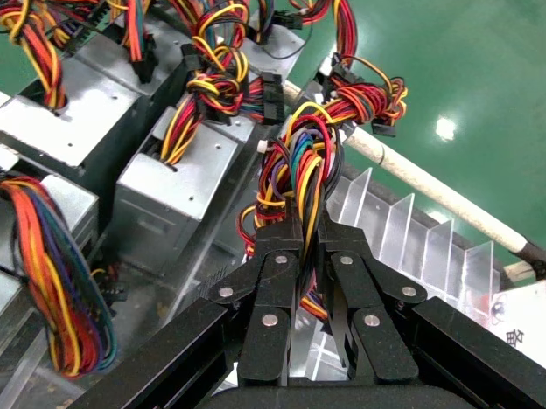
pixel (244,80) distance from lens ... 25.2 cm
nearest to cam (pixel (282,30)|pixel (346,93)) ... pixel (346,93)
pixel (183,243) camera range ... 30.2 cm
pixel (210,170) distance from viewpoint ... 28.1 cm
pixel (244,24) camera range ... 26.7 cm
